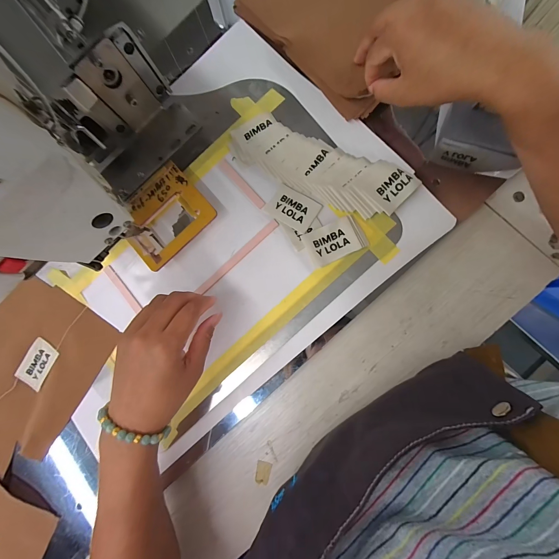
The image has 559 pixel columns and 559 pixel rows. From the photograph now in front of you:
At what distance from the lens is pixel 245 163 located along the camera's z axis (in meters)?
0.34

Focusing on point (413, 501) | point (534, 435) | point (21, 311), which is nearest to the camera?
point (534, 435)

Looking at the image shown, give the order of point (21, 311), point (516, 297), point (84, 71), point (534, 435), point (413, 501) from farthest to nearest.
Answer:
point (21, 311)
point (516, 297)
point (84, 71)
point (413, 501)
point (534, 435)

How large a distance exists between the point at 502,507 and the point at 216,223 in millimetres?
337

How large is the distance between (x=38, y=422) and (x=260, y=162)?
0.43 m

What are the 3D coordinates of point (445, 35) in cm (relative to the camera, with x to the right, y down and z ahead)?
(13.1, -19.2, 21.0)

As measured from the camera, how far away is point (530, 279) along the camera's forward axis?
296 mm

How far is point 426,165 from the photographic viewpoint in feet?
1.25

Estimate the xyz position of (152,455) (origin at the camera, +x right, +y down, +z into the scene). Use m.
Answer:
(-0.118, 0.163, 0.247)

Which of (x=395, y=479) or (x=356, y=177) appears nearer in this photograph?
(x=395, y=479)

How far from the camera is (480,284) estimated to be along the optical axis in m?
0.30

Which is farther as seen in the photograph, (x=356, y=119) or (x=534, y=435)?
(x=356, y=119)

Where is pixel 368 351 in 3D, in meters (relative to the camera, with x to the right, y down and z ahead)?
(0.105, 0.085, 0.314)

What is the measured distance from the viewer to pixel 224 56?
350 millimetres

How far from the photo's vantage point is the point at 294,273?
315 millimetres

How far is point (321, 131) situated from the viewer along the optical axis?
1.076 feet

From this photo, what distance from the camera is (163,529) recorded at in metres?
0.27

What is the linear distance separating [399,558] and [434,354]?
0.636 feet

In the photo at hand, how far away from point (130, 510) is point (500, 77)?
0.46 metres

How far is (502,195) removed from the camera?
12.07 inches

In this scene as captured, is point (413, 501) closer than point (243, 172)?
Yes

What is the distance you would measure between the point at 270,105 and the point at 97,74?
18.5cm

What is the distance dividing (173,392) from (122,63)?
1.059ft
